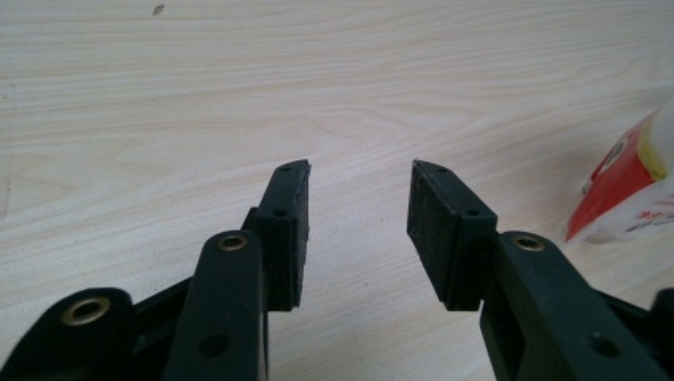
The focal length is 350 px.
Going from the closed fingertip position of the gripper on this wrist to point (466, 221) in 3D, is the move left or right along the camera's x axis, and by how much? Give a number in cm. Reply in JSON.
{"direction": "right", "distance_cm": 2.0}

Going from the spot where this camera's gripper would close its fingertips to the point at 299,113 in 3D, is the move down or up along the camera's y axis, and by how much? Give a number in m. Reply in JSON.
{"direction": "up", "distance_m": 0.048}

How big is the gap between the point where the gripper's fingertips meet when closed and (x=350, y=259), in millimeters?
56

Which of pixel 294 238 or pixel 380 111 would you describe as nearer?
pixel 294 238

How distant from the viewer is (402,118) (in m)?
0.220

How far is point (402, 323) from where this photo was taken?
0.481ft

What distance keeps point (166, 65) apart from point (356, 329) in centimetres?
18.8

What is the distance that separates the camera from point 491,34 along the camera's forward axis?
12.10 inches

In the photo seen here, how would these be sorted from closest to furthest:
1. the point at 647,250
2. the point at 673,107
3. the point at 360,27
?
the point at 673,107 < the point at 647,250 < the point at 360,27

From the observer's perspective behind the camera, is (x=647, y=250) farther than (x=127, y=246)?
Yes

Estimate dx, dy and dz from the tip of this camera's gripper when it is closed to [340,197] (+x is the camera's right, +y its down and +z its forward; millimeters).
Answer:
(-8, 2, 66)

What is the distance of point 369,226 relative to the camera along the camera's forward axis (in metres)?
0.171

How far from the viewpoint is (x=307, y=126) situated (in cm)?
20.2

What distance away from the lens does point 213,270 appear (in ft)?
0.214

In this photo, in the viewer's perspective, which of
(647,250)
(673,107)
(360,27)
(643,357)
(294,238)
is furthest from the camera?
(360,27)

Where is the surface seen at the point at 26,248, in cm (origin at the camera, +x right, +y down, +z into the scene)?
(-12.4, 2.3, 13.7)

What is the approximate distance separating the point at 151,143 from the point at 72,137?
0.121ft

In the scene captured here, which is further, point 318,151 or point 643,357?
point 318,151

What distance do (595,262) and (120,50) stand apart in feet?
0.984

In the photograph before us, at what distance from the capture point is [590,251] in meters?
0.187

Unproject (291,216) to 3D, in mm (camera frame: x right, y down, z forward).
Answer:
(-10, 6, 80)

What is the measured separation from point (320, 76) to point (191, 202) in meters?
0.121

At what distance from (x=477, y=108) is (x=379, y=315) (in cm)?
16.6

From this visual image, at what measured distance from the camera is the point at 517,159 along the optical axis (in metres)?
0.218

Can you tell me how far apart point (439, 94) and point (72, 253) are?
0.227 meters

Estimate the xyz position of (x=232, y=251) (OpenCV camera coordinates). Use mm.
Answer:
(-21, 13, 71)

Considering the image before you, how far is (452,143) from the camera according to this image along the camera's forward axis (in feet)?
0.708
